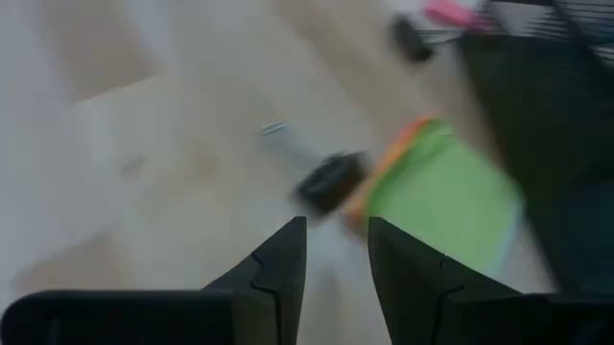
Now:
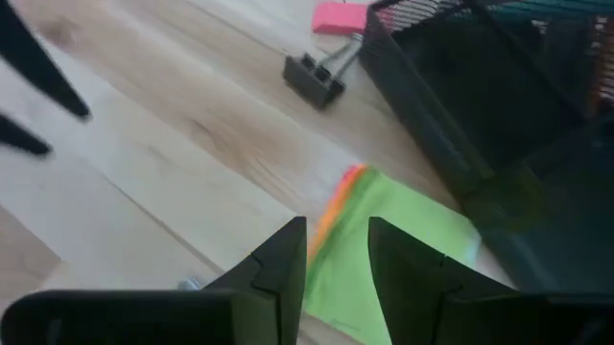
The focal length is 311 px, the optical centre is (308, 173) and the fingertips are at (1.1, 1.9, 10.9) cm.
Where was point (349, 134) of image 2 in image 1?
[430, 89]
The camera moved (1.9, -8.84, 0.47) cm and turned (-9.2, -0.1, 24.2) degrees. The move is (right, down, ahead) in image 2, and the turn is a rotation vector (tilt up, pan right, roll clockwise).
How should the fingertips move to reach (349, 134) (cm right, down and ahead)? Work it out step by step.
Same point in image 1: (430, 89)
Lens distortion: small
Corrected for the turn = (430, 89) rotated by (9.2, 0.1, -24.2) degrees = (380, -13)
Parallax in y = -13 - 134 = -147 px
Pixels from centre = -13 - 173 = -186 px
Depth = (focal length * move down - pixels from centre * move ahead) / parallax = (311 * (-8.84) - (-186) * 0.47) / (-147) = (-2749.24 - (-87.42)) / (-147) = -2661.82 / (-147) = 18.1 cm
Right of the camera = (x - centre x) * depth / focal length = (349 - 308) * 18.1 / 311 = 2.4 cm
Down from the camera = (y - centre y) * depth / focal length = (134 - 173) * 18.1 / 311 = -2.3 cm
From the fingertips = (right, down, depth) - fingertips = (2.4, -2.3, 18.1) - (1.1, 1.9, 10.9) = (1.3, -4.2, 7.2) cm
Between the fingers? no
